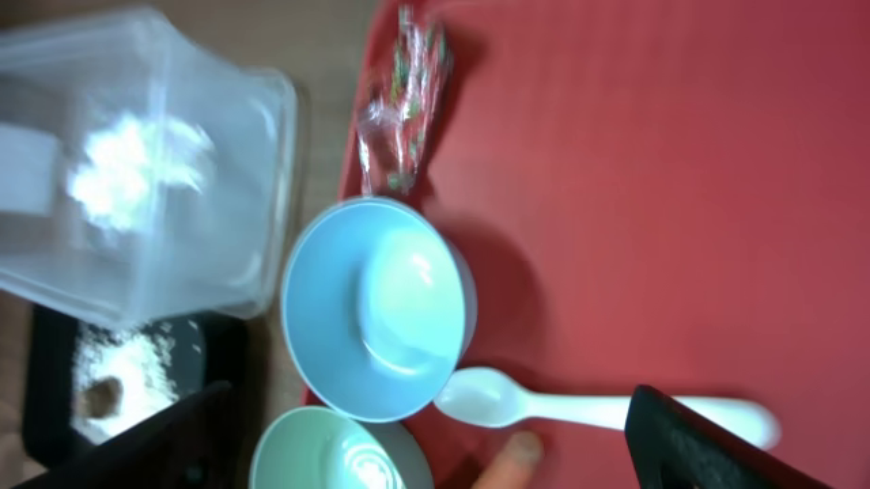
With respect to the fingers, the red candy wrapper @ 405,87 is located on the left.
To line up on the red candy wrapper @ 405,87, the camera view shows the gripper should go up.
The camera's distance to the red candy wrapper @ 405,87 comes out to 271 mm.
